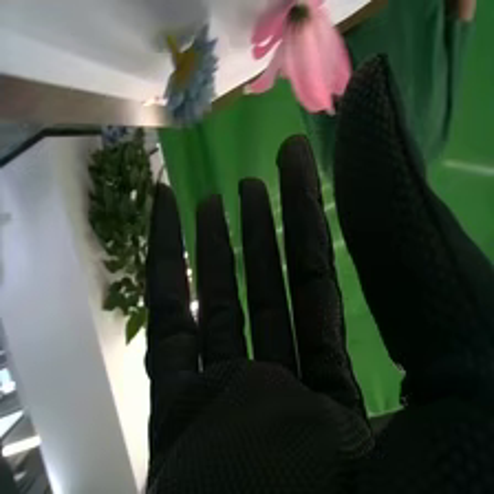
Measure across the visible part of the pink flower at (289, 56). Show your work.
Actual size ≈ 6.6 cm
Endpoints: (254, 56), (347, 56)
Size in pixels = 347 − 254 = 93 px
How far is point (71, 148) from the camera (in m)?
2.245
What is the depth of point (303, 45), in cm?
16.1
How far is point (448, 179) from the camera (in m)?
1.074
